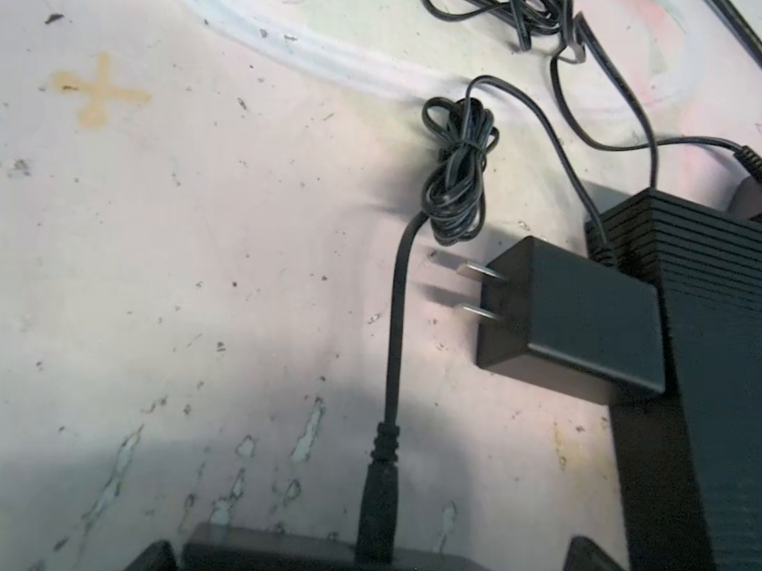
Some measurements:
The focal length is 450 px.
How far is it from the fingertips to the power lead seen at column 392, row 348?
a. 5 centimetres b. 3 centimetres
a
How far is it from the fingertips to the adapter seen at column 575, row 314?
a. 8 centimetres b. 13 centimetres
a
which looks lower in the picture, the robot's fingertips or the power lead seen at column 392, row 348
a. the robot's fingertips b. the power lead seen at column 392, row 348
a
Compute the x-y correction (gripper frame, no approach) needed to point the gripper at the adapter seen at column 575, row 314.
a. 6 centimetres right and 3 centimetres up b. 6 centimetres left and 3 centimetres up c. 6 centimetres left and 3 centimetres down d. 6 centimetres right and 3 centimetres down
a
